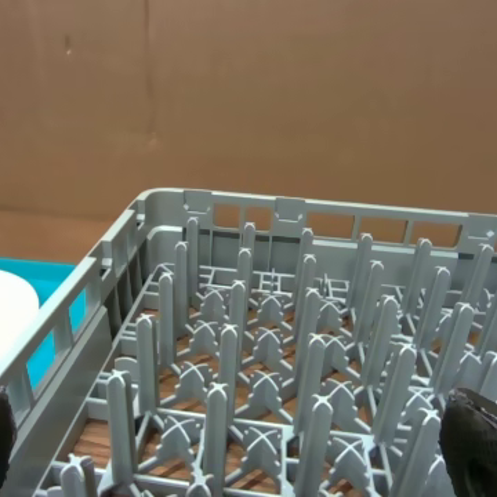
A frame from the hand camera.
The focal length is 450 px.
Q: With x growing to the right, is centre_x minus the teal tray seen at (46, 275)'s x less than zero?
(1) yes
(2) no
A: (2)
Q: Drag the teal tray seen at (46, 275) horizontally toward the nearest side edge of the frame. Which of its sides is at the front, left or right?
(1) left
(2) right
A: (1)
